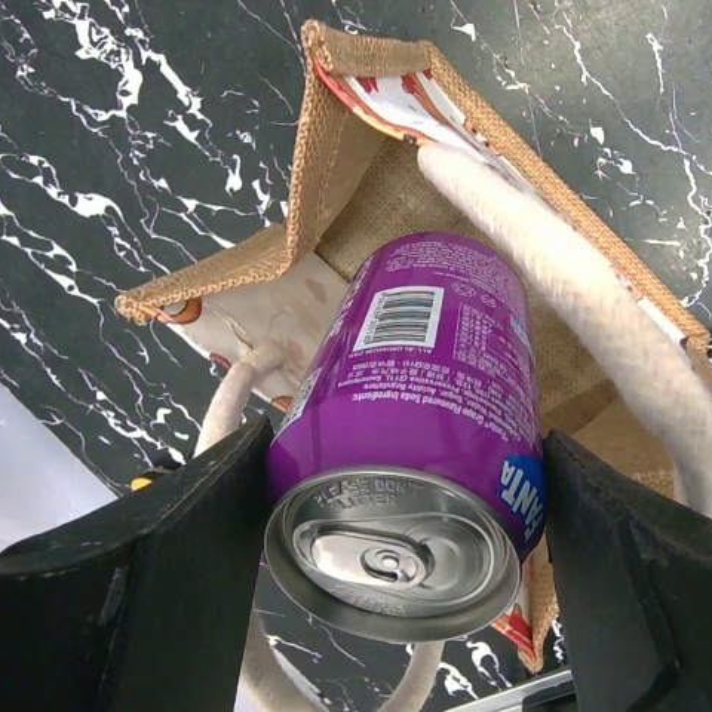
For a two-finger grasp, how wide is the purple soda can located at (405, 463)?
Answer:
5.7 centimeters
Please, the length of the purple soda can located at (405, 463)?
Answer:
11.6 centimeters
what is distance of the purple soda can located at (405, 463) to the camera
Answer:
10.8 centimeters
